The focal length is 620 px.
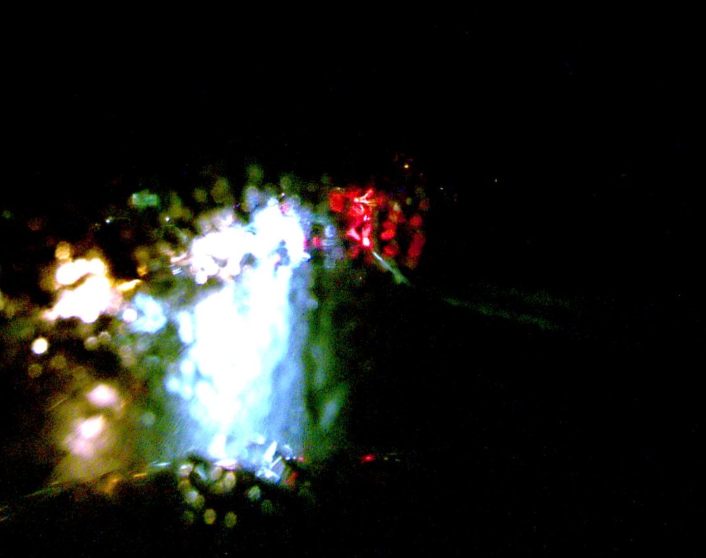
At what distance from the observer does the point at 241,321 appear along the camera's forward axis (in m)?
8.92

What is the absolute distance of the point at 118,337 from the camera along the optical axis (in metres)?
7.16

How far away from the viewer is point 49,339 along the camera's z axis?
6.39 meters

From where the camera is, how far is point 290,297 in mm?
11524

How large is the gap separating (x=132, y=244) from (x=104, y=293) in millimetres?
2072

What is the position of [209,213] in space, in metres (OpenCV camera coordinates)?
(-3.42, -1.53, 14.40)

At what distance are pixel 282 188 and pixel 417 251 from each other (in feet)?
108

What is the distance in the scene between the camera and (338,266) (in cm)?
1309

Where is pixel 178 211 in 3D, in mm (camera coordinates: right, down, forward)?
(-4077, -1547, 14145)

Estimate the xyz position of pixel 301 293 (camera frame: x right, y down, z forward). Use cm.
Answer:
(-108, 29, 1288)

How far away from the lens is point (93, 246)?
8948mm

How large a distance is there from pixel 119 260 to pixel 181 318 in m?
1.72

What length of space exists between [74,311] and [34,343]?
504 mm

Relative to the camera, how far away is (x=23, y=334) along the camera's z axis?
6316mm

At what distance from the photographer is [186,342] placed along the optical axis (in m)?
7.64

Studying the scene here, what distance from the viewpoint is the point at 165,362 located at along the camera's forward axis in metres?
6.69
